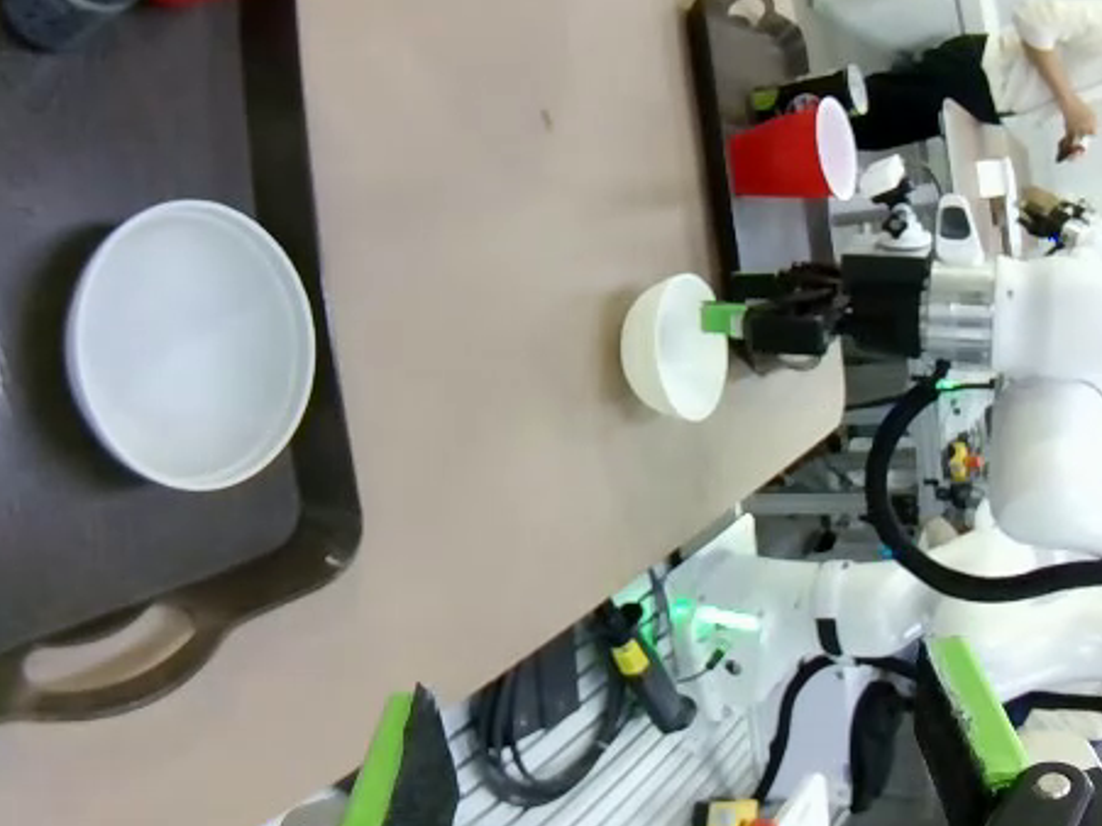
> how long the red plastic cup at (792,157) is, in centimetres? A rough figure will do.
13cm
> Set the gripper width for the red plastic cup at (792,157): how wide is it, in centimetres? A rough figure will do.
8cm
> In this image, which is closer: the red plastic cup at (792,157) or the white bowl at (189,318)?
the white bowl
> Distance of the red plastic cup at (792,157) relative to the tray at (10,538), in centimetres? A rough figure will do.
70cm
